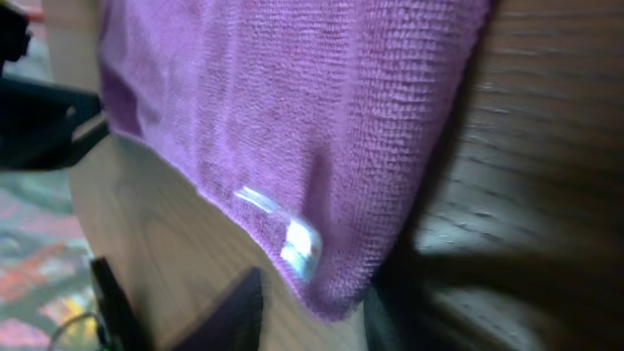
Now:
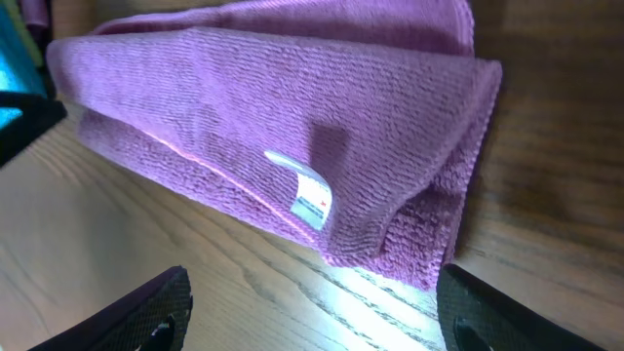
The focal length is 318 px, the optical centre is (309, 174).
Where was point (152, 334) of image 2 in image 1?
on the gripper
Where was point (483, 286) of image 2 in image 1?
on the gripper
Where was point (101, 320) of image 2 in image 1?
on the gripper
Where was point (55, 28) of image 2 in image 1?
out of view
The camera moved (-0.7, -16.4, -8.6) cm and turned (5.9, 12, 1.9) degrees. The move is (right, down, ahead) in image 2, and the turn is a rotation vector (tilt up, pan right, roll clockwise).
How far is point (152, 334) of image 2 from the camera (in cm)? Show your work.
Same point in image 1: it moves with the camera, so can't triangulate
Depth by eye ≈ 7.5 cm
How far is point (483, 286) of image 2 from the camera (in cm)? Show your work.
Same point in image 1: it moves with the camera, so can't triangulate
Depth by eye ≈ 7.7 cm
